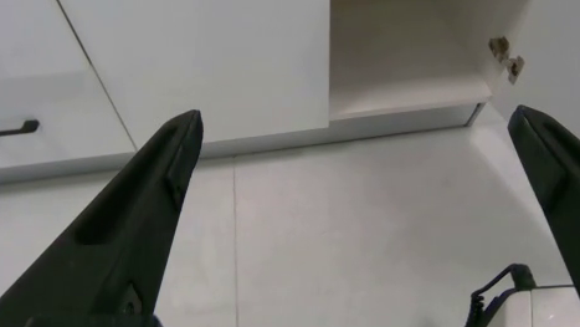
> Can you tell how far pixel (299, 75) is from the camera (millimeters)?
The depth at pixel (299, 75) is 728 mm.
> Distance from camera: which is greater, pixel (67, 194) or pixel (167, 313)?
In terms of distance to the camera, between pixel (67, 194) and pixel (167, 313) the larger belongs to pixel (67, 194).
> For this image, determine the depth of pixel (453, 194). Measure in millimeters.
The camera's distance to pixel (453, 194) comes out to 839 mm.
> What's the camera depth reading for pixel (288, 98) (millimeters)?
From where the picture was taken, pixel (288, 98) is about 765 mm away.
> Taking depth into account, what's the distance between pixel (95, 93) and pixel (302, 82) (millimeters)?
As the crow flies, pixel (95, 93) to pixel (302, 82) is 354 mm.
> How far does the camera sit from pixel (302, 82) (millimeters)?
By my estimate, pixel (302, 82) is 741 mm from the camera.
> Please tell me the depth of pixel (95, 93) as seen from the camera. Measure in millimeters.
In this image, the depth of pixel (95, 93) is roughly 715 mm.
